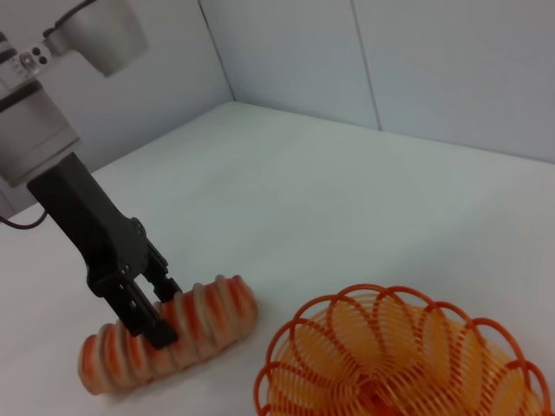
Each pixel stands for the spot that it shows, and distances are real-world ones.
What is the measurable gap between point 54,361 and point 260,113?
51.9 cm

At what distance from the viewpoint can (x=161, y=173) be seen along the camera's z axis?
0.775 m

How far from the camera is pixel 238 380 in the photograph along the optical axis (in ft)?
1.241

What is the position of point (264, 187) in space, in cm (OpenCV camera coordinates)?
(-2.2, -2.6, 62.7)

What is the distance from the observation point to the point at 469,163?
1.727 feet

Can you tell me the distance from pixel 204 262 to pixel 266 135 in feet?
0.966

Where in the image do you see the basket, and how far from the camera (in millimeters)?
(394, 360), 340 millimeters

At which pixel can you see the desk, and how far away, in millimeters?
[329,191], 570 millimeters

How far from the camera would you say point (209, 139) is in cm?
83.5

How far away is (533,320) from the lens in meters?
0.342

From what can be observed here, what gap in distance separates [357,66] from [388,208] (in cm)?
21.5

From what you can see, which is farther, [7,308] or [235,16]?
[235,16]

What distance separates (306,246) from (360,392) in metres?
0.185

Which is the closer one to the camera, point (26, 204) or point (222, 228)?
point (222, 228)

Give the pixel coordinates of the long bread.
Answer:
[198,328]

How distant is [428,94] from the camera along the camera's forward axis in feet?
1.840

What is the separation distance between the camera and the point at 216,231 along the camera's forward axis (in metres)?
0.574

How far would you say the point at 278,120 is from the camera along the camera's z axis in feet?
2.650

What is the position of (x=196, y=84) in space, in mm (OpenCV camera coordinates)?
(-159, -229, 964)
